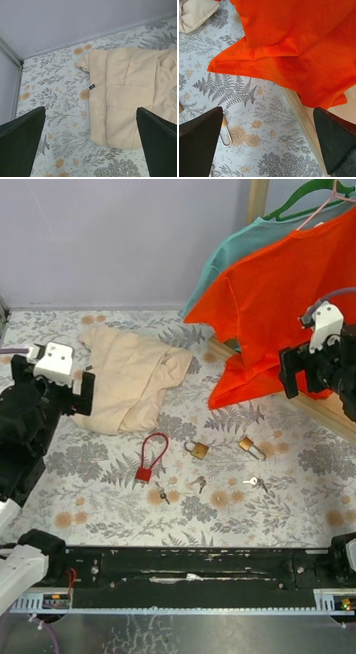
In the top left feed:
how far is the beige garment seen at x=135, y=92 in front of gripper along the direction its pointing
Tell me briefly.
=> 0.174 m.
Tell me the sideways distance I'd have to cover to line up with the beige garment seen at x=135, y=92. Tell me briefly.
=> Best guess: 0.109 m right.
